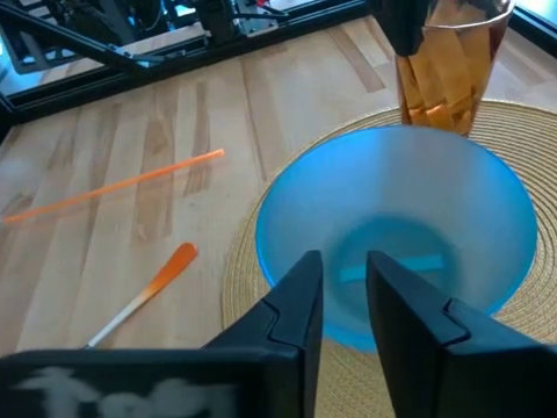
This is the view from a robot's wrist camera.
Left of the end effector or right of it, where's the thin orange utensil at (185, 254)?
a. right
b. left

b

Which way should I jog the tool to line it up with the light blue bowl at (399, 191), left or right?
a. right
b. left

a

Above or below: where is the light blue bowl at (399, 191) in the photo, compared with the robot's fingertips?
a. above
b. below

a

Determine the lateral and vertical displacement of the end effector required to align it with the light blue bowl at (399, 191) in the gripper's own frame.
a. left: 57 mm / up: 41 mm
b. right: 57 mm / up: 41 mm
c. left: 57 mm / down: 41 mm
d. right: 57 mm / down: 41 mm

d

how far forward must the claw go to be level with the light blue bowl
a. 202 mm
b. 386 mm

a

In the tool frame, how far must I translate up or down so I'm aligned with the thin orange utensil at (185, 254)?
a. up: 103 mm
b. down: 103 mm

b

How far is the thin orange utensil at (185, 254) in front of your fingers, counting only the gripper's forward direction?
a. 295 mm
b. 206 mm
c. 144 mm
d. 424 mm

b

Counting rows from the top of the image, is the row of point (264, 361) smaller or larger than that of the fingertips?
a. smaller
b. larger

b

